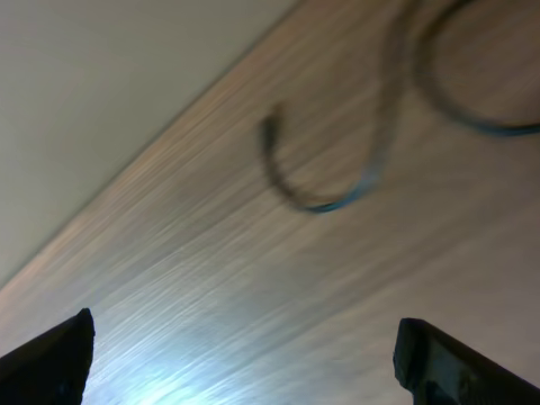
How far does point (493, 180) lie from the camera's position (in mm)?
260

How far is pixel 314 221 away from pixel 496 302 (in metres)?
0.135

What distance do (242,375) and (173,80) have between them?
267 mm

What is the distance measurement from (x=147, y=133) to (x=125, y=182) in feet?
0.200

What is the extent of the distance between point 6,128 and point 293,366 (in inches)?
11.64

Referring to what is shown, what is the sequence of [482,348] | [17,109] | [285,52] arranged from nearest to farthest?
[482,348] → [17,109] → [285,52]

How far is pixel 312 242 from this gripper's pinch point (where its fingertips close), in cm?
20.9

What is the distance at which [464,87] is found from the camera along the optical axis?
277 mm

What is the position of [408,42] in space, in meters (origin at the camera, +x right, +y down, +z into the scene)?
(0.111, -0.129, 0.298)

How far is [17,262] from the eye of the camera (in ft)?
1.390

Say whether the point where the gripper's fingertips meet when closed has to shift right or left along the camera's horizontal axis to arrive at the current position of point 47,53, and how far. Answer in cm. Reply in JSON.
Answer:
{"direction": "left", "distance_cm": 15.3}

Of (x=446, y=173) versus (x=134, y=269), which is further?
(x=134, y=269)

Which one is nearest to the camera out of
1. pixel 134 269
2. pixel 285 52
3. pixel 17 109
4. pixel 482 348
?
pixel 482 348

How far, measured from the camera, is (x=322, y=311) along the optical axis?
28.7cm

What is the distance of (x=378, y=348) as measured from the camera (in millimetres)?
268

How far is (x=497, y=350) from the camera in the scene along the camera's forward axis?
0.793 ft

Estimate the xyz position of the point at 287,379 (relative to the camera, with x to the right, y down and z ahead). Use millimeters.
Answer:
(13, 139, 287)

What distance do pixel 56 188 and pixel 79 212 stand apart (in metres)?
0.050

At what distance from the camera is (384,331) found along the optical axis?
269 mm

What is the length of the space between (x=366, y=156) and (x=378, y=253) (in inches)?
3.02

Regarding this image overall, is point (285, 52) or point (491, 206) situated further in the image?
point (285, 52)

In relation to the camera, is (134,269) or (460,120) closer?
(460,120)

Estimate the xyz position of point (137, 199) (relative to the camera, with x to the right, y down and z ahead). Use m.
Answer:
(-0.139, -0.003, 0.375)

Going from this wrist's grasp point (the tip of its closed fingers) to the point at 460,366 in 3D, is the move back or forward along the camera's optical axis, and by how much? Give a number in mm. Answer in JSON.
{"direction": "back", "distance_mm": 22}

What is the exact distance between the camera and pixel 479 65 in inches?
10.84

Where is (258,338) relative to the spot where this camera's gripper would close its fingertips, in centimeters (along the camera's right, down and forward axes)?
(-0.5, 7.8, 20.8)

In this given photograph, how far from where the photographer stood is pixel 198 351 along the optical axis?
1.051 feet
